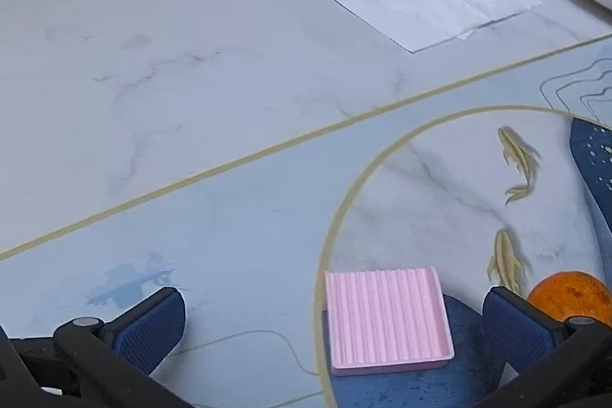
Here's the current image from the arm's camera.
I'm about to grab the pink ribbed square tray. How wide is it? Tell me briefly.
I'd estimate 4.3 centimeters.

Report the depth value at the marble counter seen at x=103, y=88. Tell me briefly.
24.8 centimeters, roughly.

